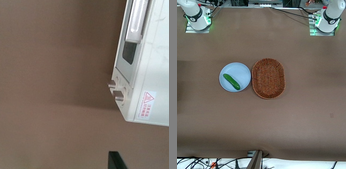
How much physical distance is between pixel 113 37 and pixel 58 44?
5.58 inches

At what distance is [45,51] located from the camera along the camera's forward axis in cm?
53.5

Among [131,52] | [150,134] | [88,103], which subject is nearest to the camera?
[131,52]

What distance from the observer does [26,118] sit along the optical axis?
596 mm

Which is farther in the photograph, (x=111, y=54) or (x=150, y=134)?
(x=150, y=134)

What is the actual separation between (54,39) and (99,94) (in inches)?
7.65

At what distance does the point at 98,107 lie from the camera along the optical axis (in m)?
0.603

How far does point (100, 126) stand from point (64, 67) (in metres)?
0.209

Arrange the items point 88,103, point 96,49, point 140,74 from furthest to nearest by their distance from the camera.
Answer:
point 88,103, point 96,49, point 140,74

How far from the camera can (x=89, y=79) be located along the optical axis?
1.876 feet

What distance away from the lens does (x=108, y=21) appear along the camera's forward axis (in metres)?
0.523

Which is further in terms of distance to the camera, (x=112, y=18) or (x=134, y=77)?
(x=112, y=18)

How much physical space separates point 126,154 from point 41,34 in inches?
17.54

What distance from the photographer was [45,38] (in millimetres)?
524

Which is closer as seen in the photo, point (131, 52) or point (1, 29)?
point (131, 52)

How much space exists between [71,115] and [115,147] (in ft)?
0.578

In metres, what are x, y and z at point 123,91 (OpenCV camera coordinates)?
(0.076, 0.014, 0.425)

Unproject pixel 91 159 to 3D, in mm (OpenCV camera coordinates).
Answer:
(21, 237, 662)

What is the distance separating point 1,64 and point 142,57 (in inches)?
14.44

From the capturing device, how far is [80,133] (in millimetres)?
627

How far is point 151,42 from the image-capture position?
1.124 ft

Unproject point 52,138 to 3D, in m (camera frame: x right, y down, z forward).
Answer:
(-0.099, 0.165, 0.625)

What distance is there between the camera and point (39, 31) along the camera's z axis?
1.695ft
